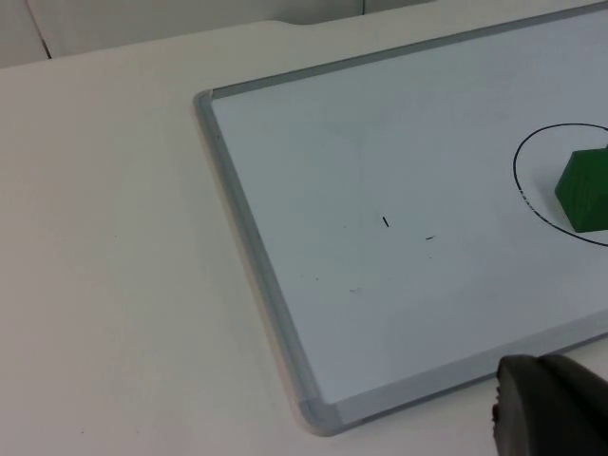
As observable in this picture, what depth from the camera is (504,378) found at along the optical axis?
0.377 ft

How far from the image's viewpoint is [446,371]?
408 millimetres

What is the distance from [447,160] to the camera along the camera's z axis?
546mm

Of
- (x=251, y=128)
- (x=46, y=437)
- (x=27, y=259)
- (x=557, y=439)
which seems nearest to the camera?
(x=557, y=439)

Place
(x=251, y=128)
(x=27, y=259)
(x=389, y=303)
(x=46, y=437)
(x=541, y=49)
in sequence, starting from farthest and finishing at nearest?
(x=541, y=49) > (x=251, y=128) > (x=27, y=259) > (x=389, y=303) > (x=46, y=437)

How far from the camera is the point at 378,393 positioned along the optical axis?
0.398 meters

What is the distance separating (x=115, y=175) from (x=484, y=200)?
13.21 inches

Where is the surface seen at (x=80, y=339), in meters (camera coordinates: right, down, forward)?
(-0.167, 0.075, 0.432)

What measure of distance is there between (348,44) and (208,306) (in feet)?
1.269

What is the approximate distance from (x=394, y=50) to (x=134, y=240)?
36.7 centimetres

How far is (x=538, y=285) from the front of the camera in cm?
45.4

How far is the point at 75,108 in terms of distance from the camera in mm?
610

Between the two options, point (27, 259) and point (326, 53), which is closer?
point (27, 259)

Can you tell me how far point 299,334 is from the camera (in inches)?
16.84

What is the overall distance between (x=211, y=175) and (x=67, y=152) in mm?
145

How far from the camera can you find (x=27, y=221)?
509mm

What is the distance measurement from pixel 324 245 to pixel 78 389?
212 millimetres

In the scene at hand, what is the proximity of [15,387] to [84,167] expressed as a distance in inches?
8.74

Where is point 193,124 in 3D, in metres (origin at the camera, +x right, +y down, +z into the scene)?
(-0.116, -0.115, 0.591)

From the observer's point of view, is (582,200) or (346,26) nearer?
(582,200)

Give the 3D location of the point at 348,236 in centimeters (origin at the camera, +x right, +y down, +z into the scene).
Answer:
(3.4, -0.2, 48.9)

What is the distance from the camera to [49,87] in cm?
63.4
